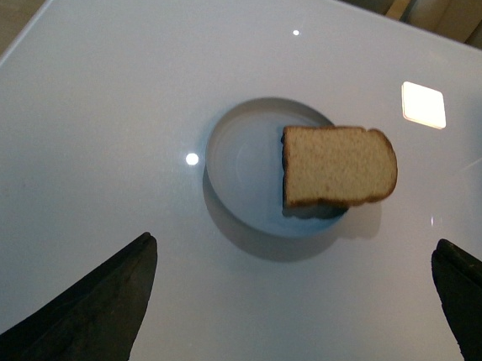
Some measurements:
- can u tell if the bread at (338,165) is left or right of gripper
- right
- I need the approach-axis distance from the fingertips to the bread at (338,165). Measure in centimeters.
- around 28.3 centimeters
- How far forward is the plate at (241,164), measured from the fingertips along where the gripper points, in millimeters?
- around 290 millimeters
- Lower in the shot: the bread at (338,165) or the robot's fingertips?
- the robot's fingertips
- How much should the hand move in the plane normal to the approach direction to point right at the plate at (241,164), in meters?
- 0.033 meters to the left and 0.124 meters down
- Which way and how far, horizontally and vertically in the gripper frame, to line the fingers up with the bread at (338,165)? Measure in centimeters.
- 8.5 centimeters to the right and 12.3 centimeters down
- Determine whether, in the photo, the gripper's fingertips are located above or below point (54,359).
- above
